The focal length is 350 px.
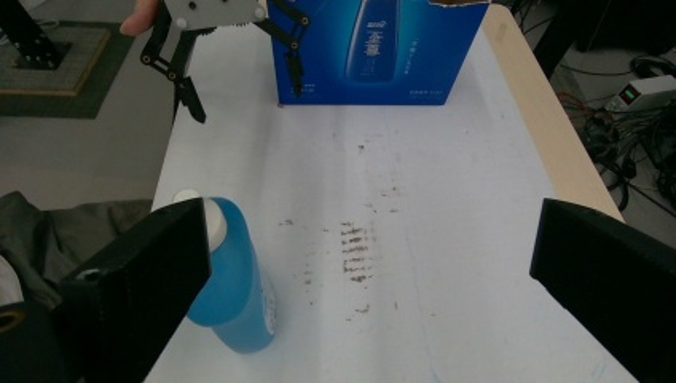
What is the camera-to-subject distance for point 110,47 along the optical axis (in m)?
1.49

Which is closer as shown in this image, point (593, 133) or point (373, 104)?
point (373, 104)

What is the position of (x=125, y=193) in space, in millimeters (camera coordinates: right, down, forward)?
(-702, 5, 1143)

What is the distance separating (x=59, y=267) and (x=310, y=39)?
17.23 inches

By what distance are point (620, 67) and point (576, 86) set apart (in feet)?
1.06

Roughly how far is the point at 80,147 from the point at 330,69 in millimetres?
1194

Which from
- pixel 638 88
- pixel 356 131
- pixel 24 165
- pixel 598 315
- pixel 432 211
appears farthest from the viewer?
pixel 638 88

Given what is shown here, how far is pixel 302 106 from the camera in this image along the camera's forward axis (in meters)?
0.50

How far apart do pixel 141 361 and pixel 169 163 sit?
0.42m

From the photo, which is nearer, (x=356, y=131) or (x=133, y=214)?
(x=356, y=131)

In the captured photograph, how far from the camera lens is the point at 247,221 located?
405 mm

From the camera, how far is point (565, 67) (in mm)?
1672

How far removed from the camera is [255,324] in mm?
266

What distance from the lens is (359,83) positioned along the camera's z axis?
0.47 metres

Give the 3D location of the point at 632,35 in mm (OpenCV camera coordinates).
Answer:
(1502, -795, 1748)

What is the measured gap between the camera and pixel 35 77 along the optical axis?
1337 mm

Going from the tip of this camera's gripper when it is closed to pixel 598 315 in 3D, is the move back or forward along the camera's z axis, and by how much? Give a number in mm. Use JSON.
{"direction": "back", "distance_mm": 37}

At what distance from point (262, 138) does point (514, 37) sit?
51.1 cm

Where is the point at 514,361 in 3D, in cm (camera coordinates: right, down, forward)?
(17.5, 16.6, 33.7)

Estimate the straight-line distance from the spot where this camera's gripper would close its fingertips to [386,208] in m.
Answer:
0.31

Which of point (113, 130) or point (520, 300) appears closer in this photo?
point (520, 300)

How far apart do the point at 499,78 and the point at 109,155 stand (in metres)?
1.25

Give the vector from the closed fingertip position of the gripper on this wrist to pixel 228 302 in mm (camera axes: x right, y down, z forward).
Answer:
(-75, 59, 99)

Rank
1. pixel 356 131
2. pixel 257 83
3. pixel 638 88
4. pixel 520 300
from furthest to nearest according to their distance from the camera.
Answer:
pixel 638 88 > pixel 257 83 > pixel 356 131 > pixel 520 300

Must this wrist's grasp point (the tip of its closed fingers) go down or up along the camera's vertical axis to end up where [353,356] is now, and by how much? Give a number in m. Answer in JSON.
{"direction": "down", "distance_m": 0.151}

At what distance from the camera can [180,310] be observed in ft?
0.26

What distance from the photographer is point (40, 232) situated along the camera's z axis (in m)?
0.47
